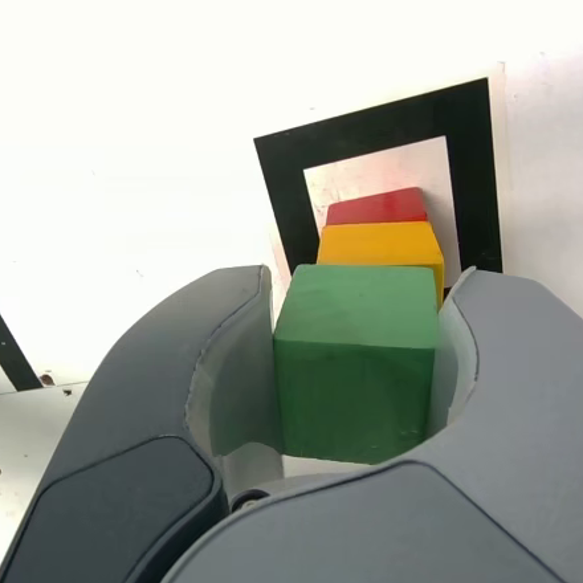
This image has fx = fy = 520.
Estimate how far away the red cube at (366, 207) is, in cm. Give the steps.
Physical span ≈ 4.2 cm
Edge pixels: (328, 210), (424, 203)
Span in pixels = √((424 − 328)² + (210 − 203)²) = 96 px
Distance = focal length × physical span / span in pixels = 520 × 4.2 / 96 = 22.8 cm
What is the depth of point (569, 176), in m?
0.21
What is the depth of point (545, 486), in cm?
5.8
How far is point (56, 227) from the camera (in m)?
0.26
